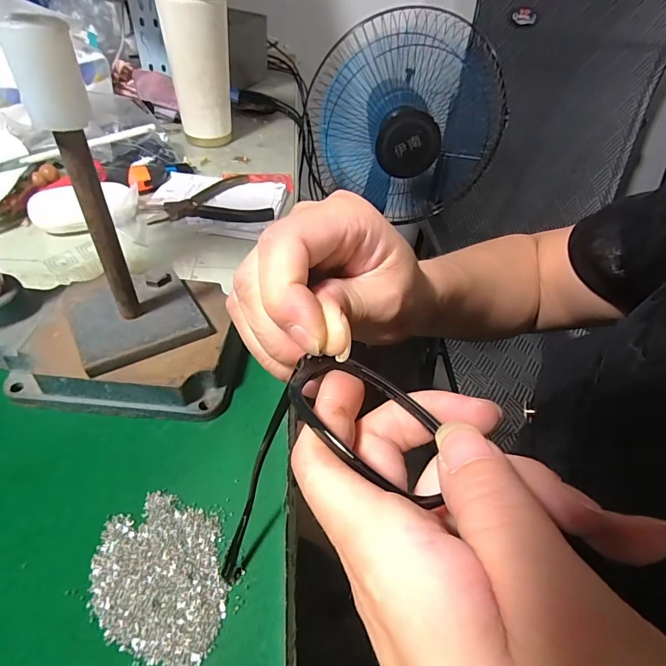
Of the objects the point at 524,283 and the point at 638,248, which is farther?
the point at 524,283

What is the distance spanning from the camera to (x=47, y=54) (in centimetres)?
17.1

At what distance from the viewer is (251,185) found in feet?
1.599

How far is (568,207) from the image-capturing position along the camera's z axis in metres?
1.041

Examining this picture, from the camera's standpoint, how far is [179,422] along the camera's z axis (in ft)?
0.901

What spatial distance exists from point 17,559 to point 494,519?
24.8cm

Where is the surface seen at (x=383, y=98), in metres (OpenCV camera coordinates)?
(0.081, -0.372, 0.645)

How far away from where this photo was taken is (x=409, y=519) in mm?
96

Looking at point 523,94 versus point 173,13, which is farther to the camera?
point 523,94

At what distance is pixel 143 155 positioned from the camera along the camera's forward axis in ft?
1.640

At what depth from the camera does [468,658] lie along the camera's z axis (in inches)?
2.94

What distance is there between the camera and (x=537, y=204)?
3.436 feet

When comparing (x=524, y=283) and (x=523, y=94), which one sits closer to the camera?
(x=524, y=283)

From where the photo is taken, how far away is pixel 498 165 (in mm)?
1005

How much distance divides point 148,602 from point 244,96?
68.5 cm

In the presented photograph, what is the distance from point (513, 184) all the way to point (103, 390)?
106.0 cm

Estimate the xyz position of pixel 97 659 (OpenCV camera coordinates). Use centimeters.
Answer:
(-10.9, 15.1, 18.9)

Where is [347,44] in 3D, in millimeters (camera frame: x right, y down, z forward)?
(22, -430, 607)

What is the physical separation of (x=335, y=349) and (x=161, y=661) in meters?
0.175

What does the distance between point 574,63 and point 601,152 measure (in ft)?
0.702

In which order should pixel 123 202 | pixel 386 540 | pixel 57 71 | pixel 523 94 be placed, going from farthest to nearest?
pixel 523 94 → pixel 123 202 → pixel 57 71 → pixel 386 540

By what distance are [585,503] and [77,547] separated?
24.3cm

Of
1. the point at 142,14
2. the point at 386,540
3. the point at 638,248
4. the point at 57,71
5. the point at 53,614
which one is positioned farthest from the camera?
the point at 142,14
